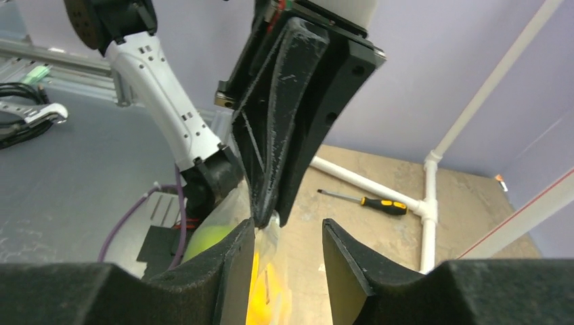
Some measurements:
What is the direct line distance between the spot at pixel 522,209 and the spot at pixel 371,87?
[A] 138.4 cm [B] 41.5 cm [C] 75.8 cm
B

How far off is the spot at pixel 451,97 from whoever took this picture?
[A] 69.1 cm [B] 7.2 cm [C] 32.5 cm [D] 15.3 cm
A

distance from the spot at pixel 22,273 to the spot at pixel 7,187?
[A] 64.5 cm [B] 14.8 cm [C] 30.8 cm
A

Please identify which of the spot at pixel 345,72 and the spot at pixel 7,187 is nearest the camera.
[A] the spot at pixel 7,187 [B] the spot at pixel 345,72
B

